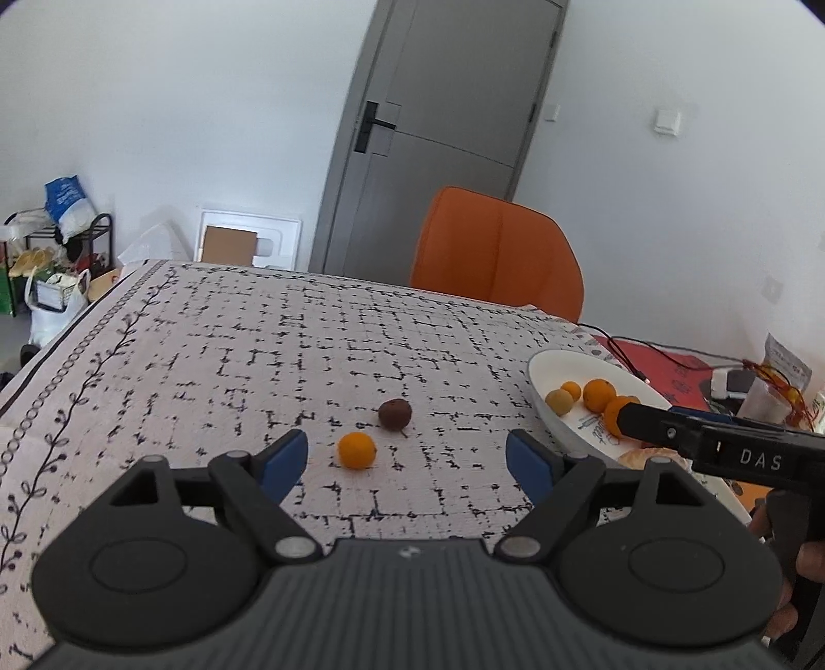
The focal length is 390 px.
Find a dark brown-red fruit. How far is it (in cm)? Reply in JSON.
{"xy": [396, 413], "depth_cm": 27.8}
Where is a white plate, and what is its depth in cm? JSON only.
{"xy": [560, 366], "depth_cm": 39.9}
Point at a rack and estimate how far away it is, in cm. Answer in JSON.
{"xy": [101, 227], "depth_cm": 125.4}
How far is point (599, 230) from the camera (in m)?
1.198
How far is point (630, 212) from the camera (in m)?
1.057
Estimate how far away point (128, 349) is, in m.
0.266
